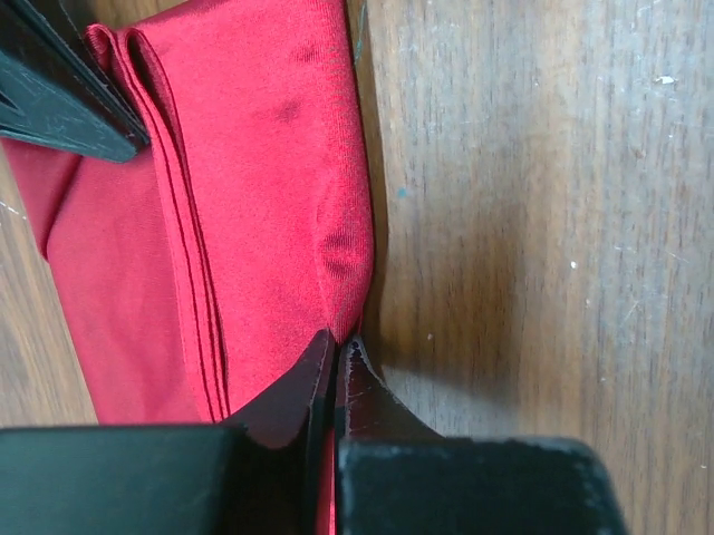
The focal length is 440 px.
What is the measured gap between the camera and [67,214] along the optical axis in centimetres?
17.9

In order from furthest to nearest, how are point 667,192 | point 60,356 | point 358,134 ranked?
point 60,356, point 358,134, point 667,192

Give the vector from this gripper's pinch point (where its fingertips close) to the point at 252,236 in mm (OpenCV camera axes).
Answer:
(-31, -37, 5)

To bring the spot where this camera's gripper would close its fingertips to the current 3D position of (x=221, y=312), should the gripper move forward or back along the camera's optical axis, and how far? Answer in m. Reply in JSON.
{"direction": "forward", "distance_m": 0.021}

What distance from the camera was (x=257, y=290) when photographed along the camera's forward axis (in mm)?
159

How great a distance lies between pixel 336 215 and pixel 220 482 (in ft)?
0.336

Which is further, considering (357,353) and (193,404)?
(193,404)

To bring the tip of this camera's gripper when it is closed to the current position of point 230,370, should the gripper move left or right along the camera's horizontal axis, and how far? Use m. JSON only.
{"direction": "left", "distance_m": 0.046}

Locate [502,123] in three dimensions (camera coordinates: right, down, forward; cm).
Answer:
(3.8, -4.0, 11.8)

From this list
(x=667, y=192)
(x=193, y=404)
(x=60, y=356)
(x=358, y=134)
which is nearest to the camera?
(x=667, y=192)

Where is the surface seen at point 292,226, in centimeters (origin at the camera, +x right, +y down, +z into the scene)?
(-2.4, -1.5, 14.6)

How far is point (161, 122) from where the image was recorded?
15.2 centimetres

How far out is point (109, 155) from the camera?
15.5 cm

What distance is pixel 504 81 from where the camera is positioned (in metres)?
0.115

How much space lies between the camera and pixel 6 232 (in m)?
0.210

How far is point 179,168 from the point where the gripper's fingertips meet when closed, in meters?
0.086

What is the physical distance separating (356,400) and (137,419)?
0.157 meters

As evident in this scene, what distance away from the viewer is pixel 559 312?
4.91 inches

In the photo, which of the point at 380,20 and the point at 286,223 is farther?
the point at 286,223

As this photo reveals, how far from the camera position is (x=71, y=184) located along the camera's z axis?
0.576ft

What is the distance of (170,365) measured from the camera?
184mm

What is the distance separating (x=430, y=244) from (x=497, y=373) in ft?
0.150

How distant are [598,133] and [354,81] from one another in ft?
0.227

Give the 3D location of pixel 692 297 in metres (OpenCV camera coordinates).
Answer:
(0.085, 0.007, 0.112)

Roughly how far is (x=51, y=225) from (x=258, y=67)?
0.118 meters

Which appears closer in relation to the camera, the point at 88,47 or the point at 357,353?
the point at 357,353

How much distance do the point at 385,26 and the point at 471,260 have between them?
0.235 ft
